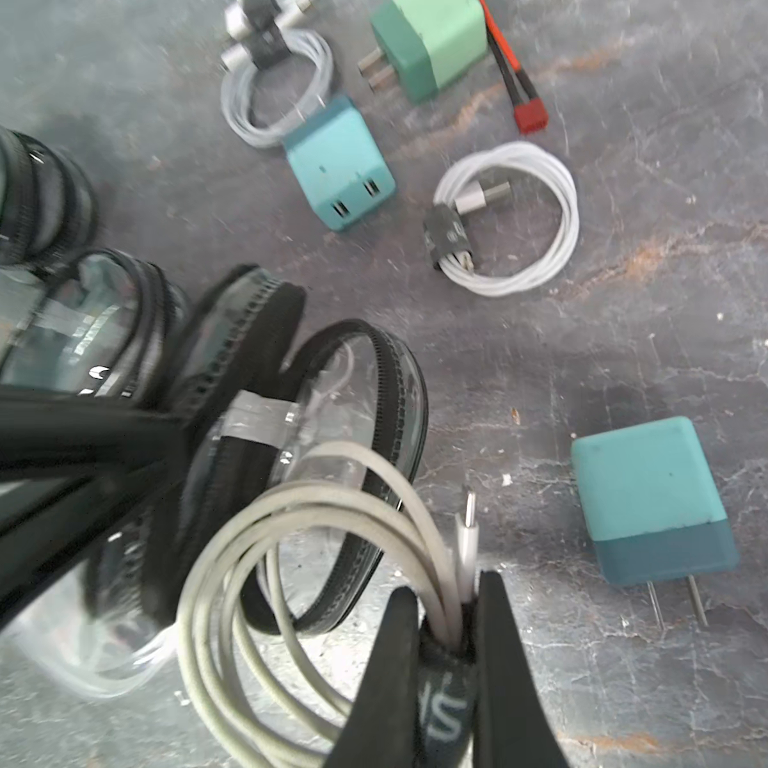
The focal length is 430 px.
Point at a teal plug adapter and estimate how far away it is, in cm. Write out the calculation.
Location: (652, 499)
Edge pixels: (593, 544), (723, 506)
Size in the image = √((723 - 593)² + (544 - 506)²) = 135 px
Physical size ≈ 4.2 cm
Depth = focal length × physical size / size in the image = 430 × 4.2 / 135 = 13.4 cm
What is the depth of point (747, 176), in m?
0.179
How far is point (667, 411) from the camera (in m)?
0.169
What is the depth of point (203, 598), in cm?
10.0
